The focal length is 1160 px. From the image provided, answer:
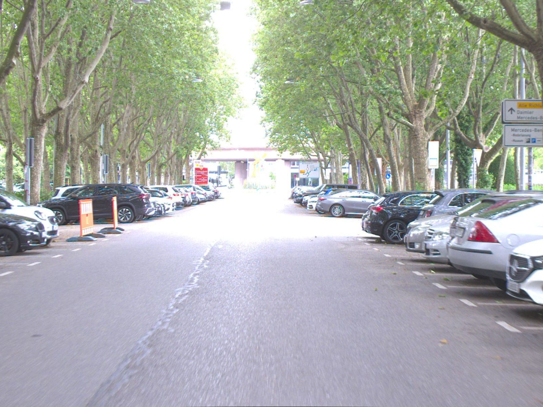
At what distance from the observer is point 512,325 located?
41.8 ft

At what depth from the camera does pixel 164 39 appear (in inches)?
2184

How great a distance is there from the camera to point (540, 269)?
1324 cm

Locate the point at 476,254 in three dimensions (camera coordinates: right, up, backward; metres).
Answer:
(2.77, -0.68, -15.63)

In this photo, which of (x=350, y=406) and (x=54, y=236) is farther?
(x=54, y=236)

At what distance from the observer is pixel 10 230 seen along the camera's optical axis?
83.4ft

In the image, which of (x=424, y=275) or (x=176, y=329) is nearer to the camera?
(x=176, y=329)

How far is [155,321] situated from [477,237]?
17.0 feet

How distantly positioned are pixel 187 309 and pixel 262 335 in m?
2.62

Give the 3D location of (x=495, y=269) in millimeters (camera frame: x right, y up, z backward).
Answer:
(2978, -866, -15467)

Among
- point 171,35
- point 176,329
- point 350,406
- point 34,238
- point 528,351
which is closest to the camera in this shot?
point 350,406

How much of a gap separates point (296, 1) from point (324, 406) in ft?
182

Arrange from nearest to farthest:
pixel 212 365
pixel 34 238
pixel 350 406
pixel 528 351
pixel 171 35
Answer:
pixel 350 406 → pixel 212 365 → pixel 528 351 → pixel 34 238 → pixel 171 35

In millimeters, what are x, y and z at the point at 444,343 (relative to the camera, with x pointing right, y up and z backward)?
(1660, -1334, -11136)

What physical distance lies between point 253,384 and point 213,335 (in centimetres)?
283

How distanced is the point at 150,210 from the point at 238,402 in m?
40.0

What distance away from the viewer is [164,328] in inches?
475

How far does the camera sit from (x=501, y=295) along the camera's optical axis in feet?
54.9

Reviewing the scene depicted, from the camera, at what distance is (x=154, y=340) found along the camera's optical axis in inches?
440

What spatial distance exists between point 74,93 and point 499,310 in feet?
154

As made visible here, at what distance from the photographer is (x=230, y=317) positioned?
13.1 m

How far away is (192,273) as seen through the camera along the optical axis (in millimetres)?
19922

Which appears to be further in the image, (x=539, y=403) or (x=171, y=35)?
(x=171, y=35)
